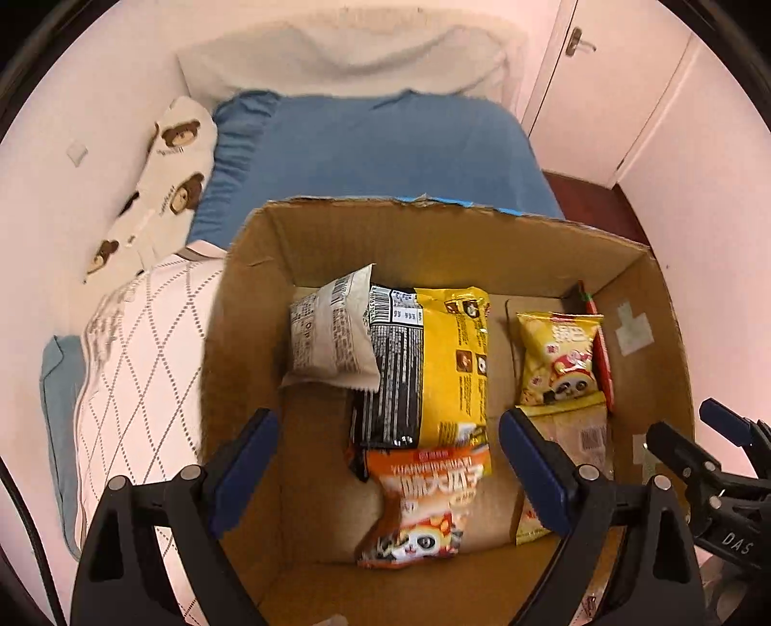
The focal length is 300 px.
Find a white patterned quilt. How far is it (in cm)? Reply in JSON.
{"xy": [140, 366], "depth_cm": 23.2}
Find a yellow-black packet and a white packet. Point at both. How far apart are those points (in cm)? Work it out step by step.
Yellow-black packet: at (434, 366), depth ≈ 20.8 cm
White packet: at (333, 332), depth ≈ 19.5 cm
Offset across the image ≈ 7.4 cm
Depth offset = 20.8 - 19.5 = 1.3 cm
Distance = √(offset across the image² + depth offset²) = √(7.4² + 1.3²) = 7.5 cm
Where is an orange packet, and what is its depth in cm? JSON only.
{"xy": [424, 501], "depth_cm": 15.9}
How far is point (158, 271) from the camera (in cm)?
27.7
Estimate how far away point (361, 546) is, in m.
0.184
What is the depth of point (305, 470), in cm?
20.6
